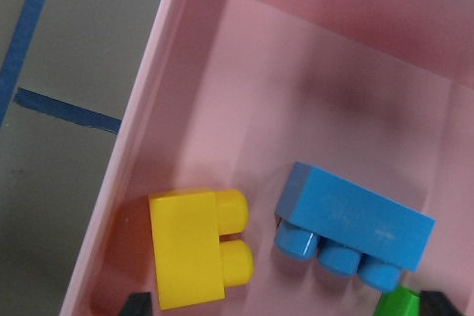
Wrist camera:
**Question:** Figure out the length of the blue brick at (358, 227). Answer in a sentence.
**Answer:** Lengthwise, the blue brick at (358, 227) comes in at around 10.0 cm.

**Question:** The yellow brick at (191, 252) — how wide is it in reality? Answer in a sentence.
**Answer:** The breadth of the yellow brick at (191, 252) is about 5.7 cm.

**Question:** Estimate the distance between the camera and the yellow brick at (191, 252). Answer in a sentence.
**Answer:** Seen from the camera, the yellow brick at (191, 252) lies at a depth of 25.7 cm.

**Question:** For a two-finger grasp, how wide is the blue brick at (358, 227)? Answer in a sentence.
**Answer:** Width-wise, the blue brick at (358, 227) comes in at 5.7 cm.

